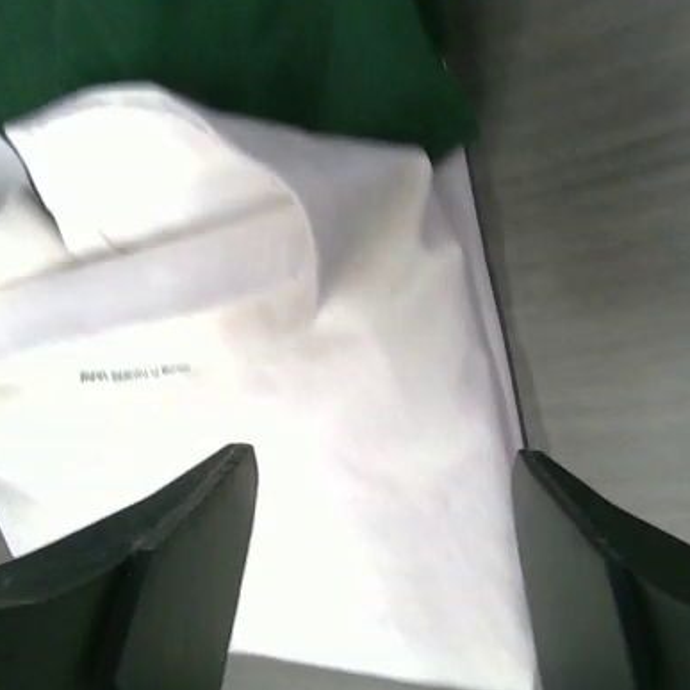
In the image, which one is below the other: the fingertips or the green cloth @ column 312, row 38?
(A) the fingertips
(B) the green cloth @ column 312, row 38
A
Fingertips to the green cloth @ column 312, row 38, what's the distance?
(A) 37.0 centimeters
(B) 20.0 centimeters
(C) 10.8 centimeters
C
